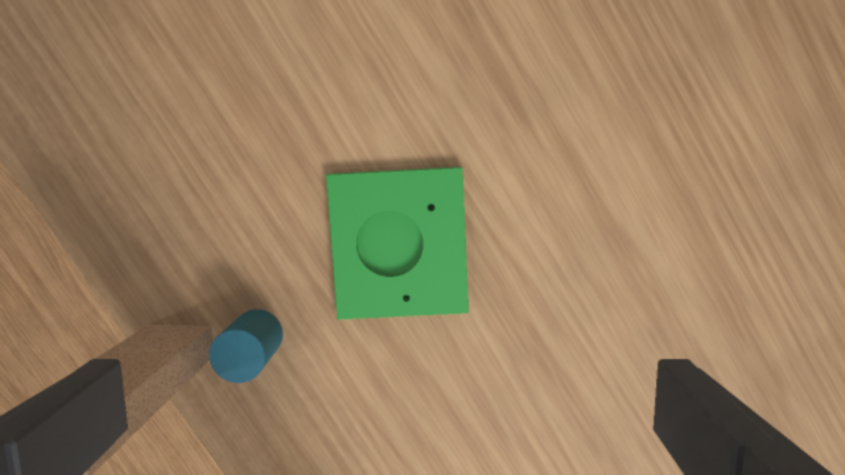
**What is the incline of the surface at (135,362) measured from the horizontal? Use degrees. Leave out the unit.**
90

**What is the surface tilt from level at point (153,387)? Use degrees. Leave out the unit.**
90

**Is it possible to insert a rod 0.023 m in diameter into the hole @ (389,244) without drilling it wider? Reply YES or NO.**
YES

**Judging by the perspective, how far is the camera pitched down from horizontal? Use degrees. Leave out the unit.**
81

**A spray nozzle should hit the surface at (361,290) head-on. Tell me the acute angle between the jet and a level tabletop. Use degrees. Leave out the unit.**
90

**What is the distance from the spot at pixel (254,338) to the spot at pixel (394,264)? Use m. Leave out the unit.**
0.084

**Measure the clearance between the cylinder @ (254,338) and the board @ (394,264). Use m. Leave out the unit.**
0.034

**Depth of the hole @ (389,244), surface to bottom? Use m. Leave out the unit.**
0.005

